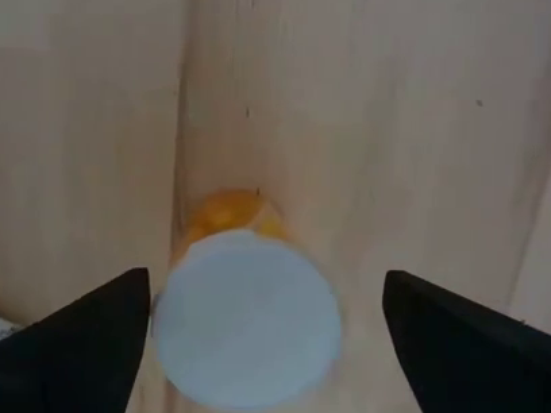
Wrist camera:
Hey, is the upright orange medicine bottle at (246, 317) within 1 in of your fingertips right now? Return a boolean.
True

